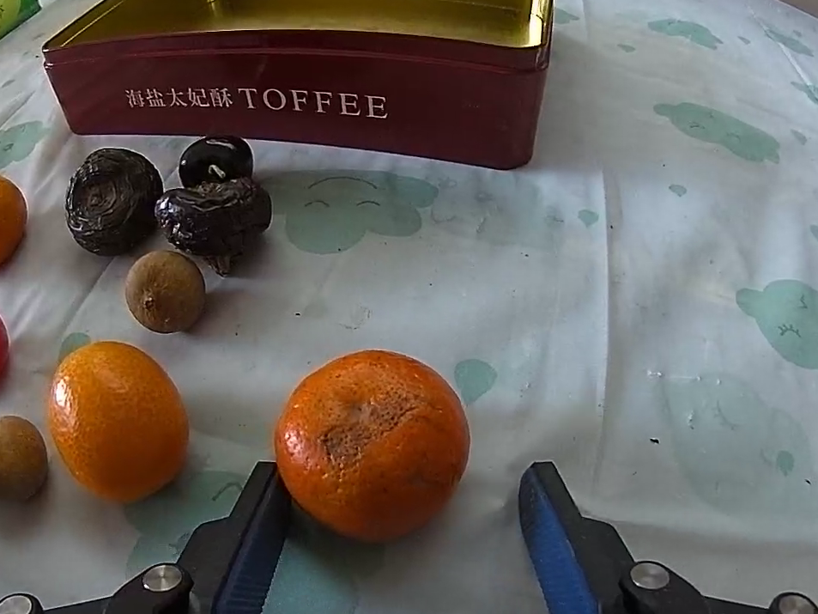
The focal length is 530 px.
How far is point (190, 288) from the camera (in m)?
0.142
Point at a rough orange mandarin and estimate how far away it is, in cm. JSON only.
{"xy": [372, 445], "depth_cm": 10.0}
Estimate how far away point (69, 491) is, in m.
0.122
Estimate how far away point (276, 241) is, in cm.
17.1
